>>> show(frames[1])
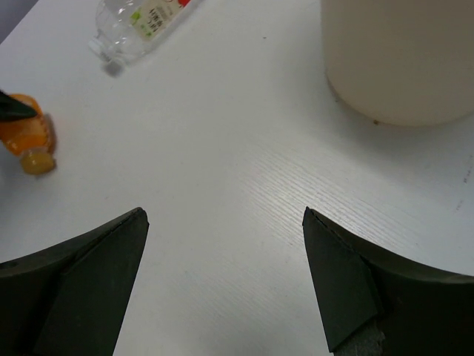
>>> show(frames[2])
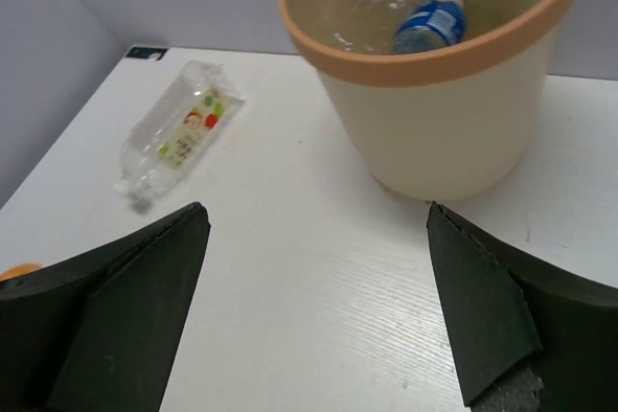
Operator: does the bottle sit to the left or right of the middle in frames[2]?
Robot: right
